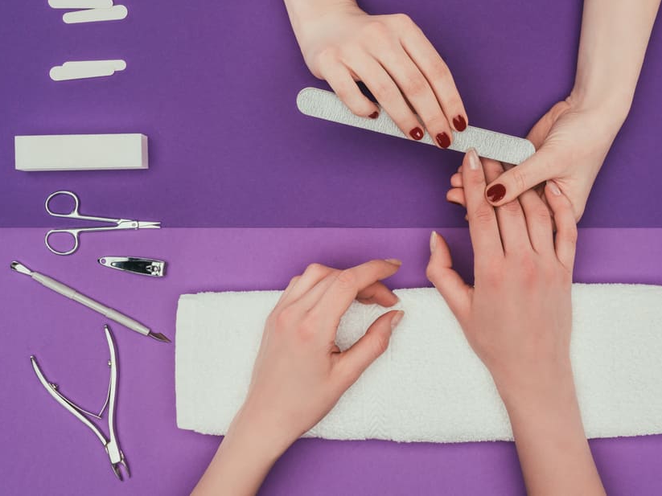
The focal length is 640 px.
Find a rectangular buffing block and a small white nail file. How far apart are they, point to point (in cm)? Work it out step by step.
Rectangular buffing block: pixel (80, 152), depth ≈ 47.4 cm
Small white nail file: pixel (389, 128), depth ≈ 44.1 cm
Gap across the image ≈ 23.0 cm
Depth gap = 47.4 − 44.1 = 3.3 cm
Total distance = √(gap across the image² + depth gap²) = √(23.0² + 3.3²) = 23.2 cm
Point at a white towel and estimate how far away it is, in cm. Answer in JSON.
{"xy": [461, 397], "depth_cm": 45.3}
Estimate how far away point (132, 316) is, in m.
0.48
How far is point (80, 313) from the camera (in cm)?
48.4
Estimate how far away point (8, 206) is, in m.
0.49
